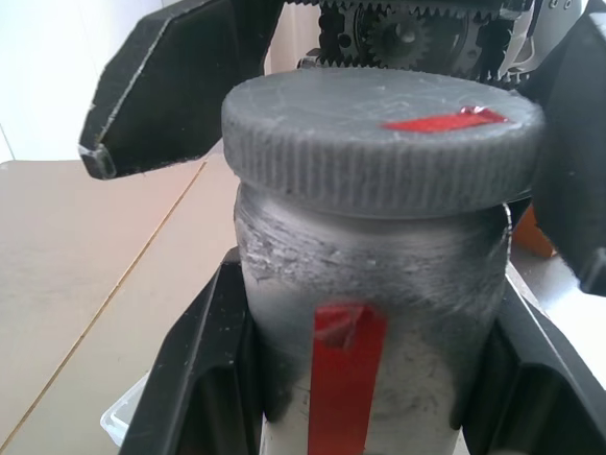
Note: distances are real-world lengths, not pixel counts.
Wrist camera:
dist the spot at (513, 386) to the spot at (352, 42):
9.3 centimeters
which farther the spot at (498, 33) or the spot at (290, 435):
the spot at (498, 33)
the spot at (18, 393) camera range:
30.9 centimeters
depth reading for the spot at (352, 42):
11.3 centimeters
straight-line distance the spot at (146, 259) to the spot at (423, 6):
42.9 centimeters
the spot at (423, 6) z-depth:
9.7 centimeters
